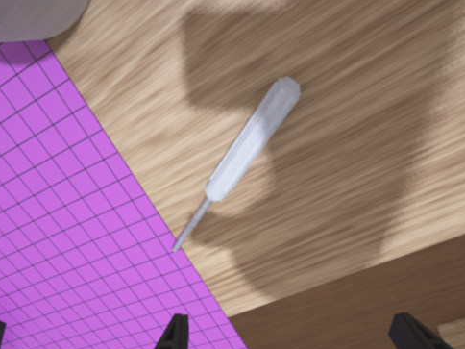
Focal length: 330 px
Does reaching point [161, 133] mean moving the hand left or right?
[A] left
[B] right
A
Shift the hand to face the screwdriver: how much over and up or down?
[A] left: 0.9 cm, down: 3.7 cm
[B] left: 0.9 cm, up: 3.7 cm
B
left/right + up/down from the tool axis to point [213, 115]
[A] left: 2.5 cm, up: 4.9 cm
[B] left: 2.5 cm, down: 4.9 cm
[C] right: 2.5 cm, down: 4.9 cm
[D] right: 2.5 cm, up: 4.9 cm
A
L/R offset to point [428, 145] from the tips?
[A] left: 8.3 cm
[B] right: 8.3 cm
B
